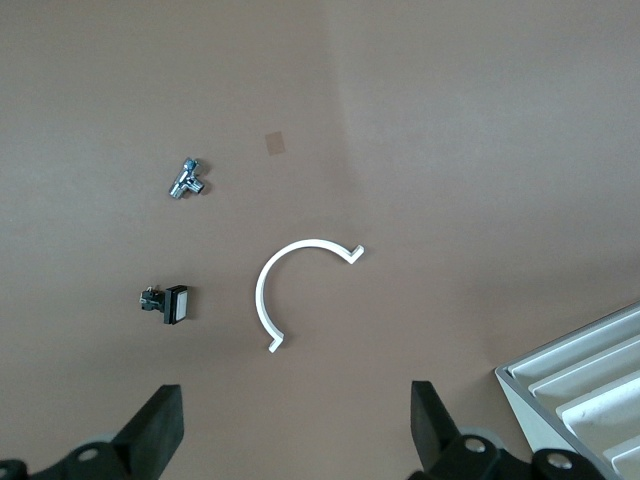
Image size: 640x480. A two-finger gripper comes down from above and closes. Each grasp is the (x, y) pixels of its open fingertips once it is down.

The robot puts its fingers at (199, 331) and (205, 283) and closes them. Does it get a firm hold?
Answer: No

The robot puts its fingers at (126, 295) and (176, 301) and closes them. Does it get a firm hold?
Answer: No

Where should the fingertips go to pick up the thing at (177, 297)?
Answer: [[168, 325], [175, 278]]

